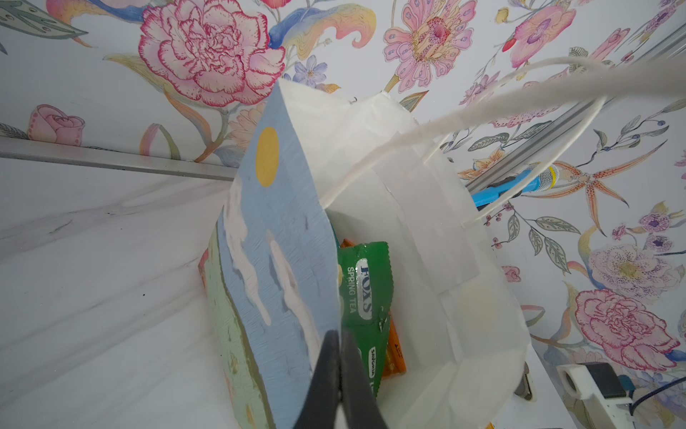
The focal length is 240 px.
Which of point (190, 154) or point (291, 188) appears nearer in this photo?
point (291, 188)

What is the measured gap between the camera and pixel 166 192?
337 millimetres

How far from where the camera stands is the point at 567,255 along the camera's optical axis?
1.973 ft

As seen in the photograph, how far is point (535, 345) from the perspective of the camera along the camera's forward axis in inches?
25.47

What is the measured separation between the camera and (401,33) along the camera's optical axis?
0.346 metres

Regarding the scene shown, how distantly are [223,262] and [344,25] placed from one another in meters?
0.308

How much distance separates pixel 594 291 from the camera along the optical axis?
562 millimetres

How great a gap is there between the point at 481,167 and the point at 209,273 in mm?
747

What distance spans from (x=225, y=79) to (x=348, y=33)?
17.5 centimetres

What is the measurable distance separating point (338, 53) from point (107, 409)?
1.463 ft

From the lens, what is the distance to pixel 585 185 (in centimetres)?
58.0

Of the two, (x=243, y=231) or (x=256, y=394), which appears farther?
(x=256, y=394)

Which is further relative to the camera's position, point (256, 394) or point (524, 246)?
point (524, 246)

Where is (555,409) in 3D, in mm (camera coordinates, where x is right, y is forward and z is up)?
(459, 512, -398)

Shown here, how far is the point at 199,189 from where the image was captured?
14.34 inches

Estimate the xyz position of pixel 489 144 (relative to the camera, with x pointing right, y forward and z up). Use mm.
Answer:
(395, 635, 158)

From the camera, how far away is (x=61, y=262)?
249 mm

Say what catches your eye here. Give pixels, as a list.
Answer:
- paper bag [419, 238]
- orange packet [397, 353]
